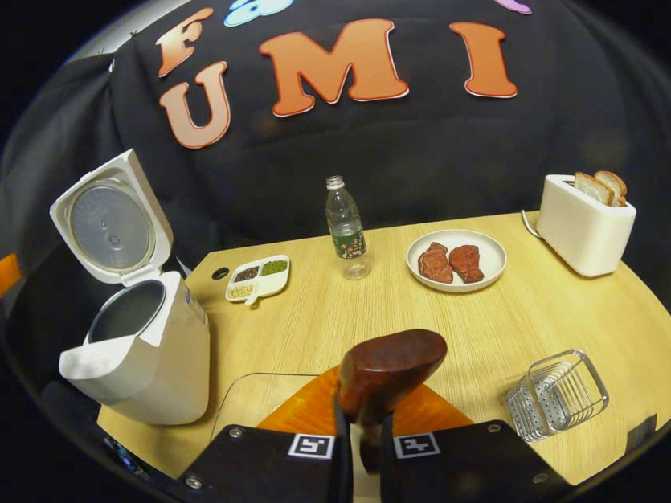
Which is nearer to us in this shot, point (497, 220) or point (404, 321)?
Point (404, 321) is closer.
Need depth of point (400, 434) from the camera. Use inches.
It's 3 in away.
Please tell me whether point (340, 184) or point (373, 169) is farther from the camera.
Looks like point (373, 169).
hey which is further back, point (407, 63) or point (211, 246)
That would be point (211, 246).
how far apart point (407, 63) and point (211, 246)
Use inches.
approx 39 in
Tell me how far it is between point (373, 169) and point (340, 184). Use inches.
11 in
